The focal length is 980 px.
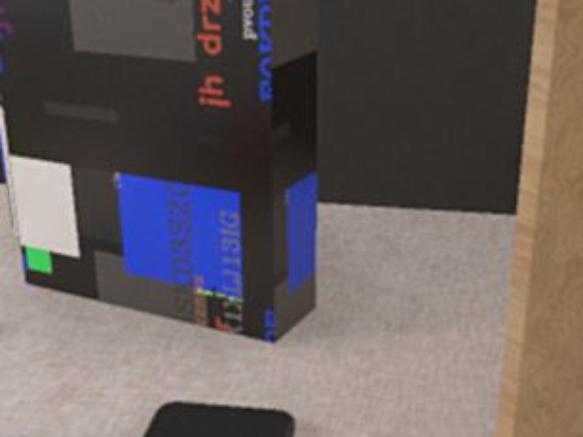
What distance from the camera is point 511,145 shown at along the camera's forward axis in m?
1.008

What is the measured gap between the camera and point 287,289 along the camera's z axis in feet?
1.917

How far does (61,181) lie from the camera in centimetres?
61.8

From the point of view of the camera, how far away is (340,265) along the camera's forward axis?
0.693 meters

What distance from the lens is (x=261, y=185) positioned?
1.802 feet

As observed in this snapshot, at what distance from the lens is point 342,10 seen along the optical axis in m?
0.997

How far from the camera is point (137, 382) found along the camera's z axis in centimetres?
53.9

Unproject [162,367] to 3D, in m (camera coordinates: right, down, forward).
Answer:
(-0.074, 0.085, 0.555)

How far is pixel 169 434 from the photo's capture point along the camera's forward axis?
0.476m

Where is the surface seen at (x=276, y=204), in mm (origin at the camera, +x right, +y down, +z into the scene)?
(-9, -8, 554)

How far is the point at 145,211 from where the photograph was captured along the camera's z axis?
0.594m
